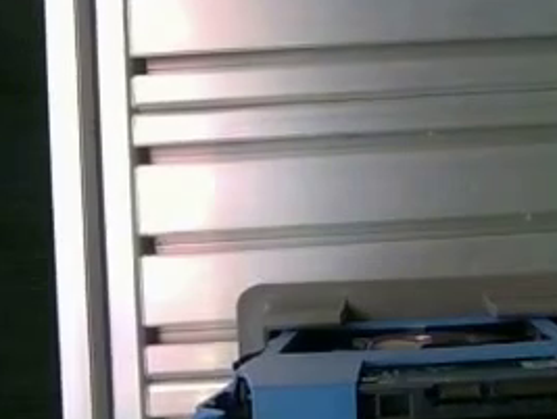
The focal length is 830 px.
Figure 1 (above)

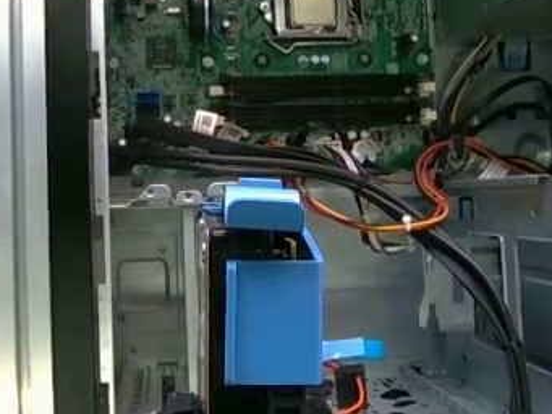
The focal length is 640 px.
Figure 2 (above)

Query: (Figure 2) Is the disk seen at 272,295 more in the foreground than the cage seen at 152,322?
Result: yes
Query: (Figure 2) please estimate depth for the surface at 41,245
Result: It's roughly 0.441m from the lens.
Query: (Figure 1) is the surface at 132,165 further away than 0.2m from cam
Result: yes
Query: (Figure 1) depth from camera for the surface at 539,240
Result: Maybe 0.352m.
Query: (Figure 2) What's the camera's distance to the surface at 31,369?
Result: Depth: 0.440m.
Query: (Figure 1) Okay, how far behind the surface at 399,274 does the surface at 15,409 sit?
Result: I'd say 0.883m.
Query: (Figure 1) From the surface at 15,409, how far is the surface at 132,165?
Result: 0.962m or so.
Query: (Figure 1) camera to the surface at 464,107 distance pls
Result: It's 0.358m away.
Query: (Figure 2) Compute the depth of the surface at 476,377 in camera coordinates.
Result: I'd estimate 0.436m.
